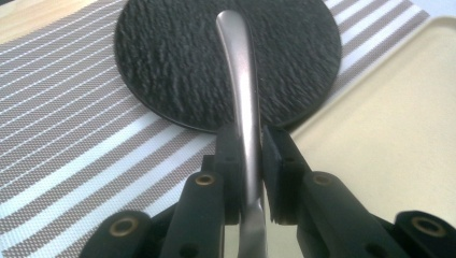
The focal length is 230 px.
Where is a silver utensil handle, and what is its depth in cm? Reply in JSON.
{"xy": [231, 25], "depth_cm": 10.1}
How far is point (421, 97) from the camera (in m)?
0.22
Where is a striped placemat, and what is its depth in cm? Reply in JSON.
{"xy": [99, 159], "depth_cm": 18.6}
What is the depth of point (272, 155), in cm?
8.0
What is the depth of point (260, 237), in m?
0.08
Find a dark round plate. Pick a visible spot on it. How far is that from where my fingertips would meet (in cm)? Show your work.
Where the fingertips would meet: pixel (248, 144), depth ~ 11.4 cm
Dark round plate: pixel (170, 57), depth ~ 21.5 cm
Forward = object depth - fingertip depth = 21.5 - 11.4 = 10.1 cm
Right of the fingertips ~ -6.3 cm
Down from the fingertips ~ -7.4 cm
Straight-line distance = sqrt(forward**2 + right**2 + down**2) = sqrt(10.1**2 + (-6.3)**2 + (-7.4)**2) = 14.0 cm
